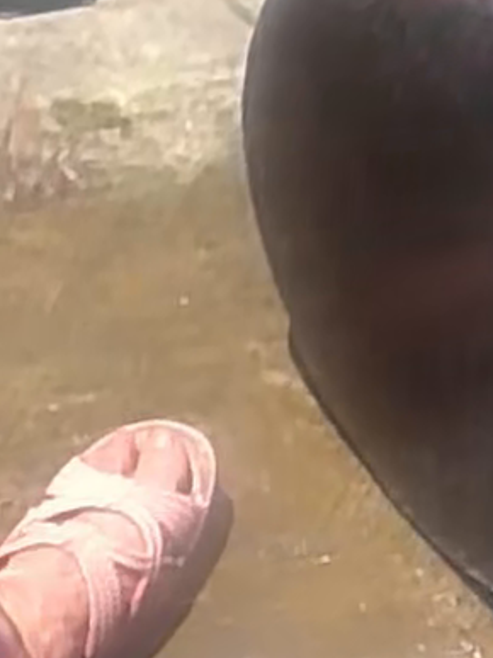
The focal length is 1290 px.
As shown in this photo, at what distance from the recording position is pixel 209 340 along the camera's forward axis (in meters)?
0.745

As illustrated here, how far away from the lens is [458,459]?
23.42 inches

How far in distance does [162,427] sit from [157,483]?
0.037 meters

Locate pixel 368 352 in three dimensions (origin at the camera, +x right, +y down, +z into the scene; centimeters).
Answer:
(5.9, 1.2, 62.7)

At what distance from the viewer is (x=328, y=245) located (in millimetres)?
603

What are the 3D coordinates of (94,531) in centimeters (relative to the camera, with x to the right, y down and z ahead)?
(-7.1, 9.4, 59.3)

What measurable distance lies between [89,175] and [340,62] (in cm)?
32.7

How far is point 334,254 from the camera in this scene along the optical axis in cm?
60.2

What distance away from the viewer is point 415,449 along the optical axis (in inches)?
24.64

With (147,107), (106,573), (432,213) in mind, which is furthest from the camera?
(147,107)

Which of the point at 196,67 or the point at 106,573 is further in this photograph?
the point at 196,67

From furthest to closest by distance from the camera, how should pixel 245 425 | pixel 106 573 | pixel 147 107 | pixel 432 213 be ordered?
pixel 147 107
pixel 245 425
pixel 106 573
pixel 432 213

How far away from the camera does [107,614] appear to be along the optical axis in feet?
1.895

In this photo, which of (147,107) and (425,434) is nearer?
(425,434)

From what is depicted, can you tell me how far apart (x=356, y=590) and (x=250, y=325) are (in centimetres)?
18.1

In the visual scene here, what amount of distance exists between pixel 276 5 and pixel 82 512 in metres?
0.241

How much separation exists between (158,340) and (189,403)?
0.158 feet

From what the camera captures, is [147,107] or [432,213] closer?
[432,213]

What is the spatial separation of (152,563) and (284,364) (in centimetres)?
17.8

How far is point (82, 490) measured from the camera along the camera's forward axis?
2.032 feet

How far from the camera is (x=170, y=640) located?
62.7 cm

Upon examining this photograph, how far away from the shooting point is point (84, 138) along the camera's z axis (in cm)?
84.2

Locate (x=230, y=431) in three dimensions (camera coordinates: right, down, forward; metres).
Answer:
(-0.009, 0.056, 0.704)
